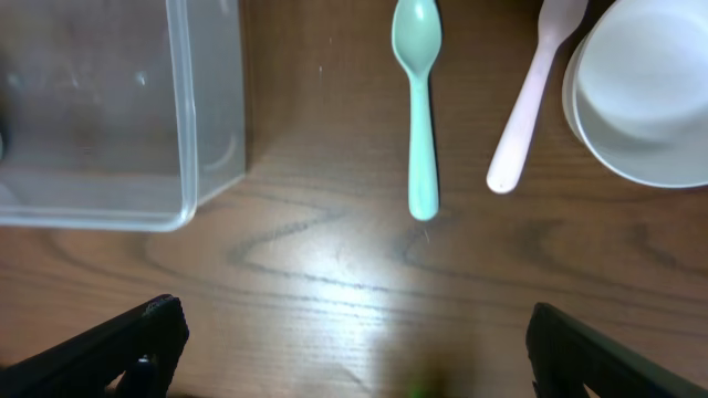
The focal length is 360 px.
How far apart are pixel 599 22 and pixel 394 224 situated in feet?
0.58

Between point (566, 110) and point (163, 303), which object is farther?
point (566, 110)

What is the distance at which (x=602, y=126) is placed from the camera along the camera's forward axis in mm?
240

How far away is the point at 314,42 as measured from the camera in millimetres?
258

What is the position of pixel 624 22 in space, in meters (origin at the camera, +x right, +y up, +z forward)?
(0.173, 0.111, 0.225)

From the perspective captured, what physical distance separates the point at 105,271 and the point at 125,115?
0.492 feet

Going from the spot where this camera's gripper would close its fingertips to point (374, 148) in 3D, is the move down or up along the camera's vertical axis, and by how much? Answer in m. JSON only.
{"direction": "up", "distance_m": 0.071}

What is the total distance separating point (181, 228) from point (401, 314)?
0.20m

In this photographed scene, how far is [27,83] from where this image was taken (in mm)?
298

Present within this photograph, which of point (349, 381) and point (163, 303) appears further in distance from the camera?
point (349, 381)

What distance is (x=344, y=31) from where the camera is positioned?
25.4 cm

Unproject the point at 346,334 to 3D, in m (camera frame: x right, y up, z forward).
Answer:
(-0.003, -0.119, 0.311)

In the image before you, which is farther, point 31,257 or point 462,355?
point 31,257

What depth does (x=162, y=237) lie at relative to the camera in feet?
1.03

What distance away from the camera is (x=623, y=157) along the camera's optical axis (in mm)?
229

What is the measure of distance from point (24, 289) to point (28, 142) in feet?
0.50

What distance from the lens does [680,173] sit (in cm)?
21.3

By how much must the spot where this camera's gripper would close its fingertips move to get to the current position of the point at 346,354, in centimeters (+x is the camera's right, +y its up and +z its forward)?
(-0.3, -10.4, 22.1)

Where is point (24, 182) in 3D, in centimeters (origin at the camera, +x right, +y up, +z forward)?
(-29.6, 1.3, 32.3)

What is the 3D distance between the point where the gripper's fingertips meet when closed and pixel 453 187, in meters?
0.19

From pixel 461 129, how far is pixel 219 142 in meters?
0.18

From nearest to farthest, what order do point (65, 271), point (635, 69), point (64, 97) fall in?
point (635, 69)
point (64, 97)
point (65, 271)

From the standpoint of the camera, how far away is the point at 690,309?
0.26 m

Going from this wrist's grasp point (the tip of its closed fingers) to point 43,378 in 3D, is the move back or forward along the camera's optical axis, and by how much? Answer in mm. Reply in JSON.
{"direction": "back", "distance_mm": 39}

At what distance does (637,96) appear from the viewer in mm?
235

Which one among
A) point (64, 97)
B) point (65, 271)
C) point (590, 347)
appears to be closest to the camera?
point (590, 347)

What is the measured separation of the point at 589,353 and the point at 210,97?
0.28 metres
